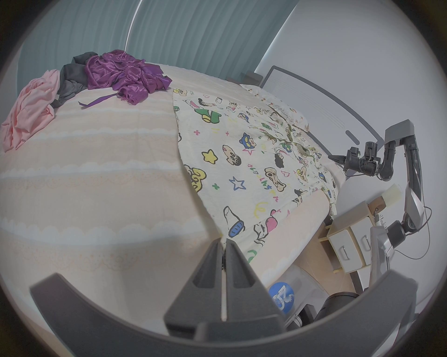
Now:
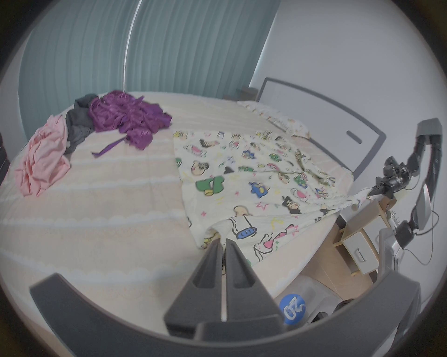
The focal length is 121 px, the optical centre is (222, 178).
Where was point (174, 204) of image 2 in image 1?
[162, 156]
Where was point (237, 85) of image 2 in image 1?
[242, 69]
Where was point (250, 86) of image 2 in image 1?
[255, 71]
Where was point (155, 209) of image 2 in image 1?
[138, 158]
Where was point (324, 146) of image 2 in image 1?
[322, 142]
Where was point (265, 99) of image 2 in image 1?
[269, 87]
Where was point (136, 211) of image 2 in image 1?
[114, 158]
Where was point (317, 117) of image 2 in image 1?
[319, 112]
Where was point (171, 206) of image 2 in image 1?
[158, 157]
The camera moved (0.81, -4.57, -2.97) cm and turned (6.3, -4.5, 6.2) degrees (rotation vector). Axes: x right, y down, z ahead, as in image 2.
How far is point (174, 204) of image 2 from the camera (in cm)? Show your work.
In image 1: (162, 156)
Lens distortion: too large to triangulate
Estimated depth ~ 18.2 cm
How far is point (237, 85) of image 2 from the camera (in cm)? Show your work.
In image 1: (242, 69)
Lens distortion: too large to triangulate
Estimated depth ~ 152.4 cm
